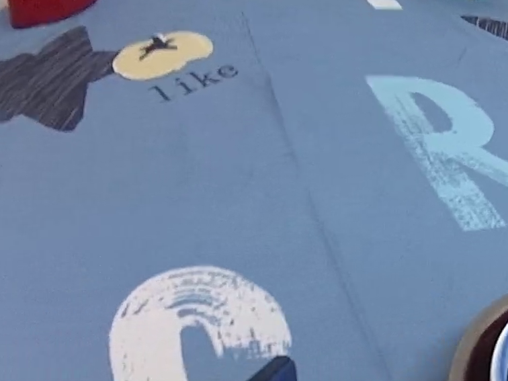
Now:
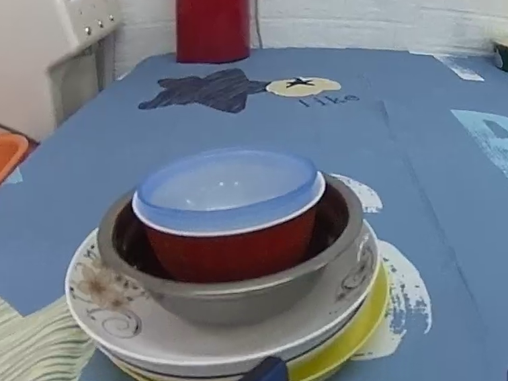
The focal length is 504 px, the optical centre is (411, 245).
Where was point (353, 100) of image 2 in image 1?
[229, 76]
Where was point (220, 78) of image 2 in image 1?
[57, 51]
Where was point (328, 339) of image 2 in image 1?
out of view
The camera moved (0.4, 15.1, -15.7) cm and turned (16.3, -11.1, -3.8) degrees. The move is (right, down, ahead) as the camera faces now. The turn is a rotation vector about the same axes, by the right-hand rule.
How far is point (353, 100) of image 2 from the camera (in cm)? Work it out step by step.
In image 1: (229, 76)
Lens distortion: too large to triangulate
Depth by eye ≈ 62.4 cm
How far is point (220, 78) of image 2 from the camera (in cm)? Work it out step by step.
In image 1: (57, 51)
Lens distortion: too large to triangulate
Depth by eye ≈ 68.2 cm
